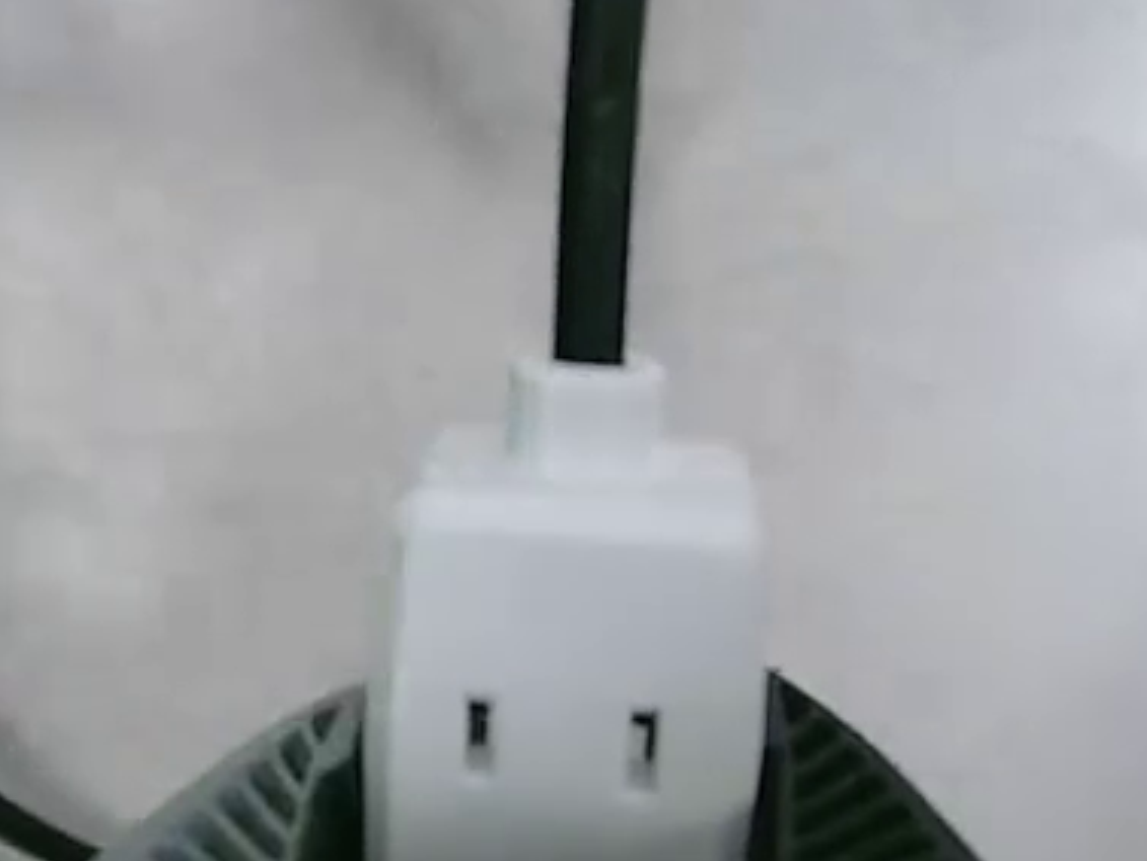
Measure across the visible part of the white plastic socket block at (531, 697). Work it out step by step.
Actual size: about 3.1 cm
Edges: (373, 680), (763, 722)
Apparent size = sqrt((763 - 373)^2 + (722 - 680)^2) = 392 px
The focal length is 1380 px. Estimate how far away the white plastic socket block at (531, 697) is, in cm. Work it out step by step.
Depth = focal length * actual size / apparent size = 1380 * 3.1 / 392 = 10.9 cm
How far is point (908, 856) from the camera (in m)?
0.101
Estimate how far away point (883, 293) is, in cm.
13.0
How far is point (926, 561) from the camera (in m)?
0.141
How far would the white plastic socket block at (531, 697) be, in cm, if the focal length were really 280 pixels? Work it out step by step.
Depth = focal length * actual size / apparent size = 280 * 3.1 / 392 = 2.2 cm
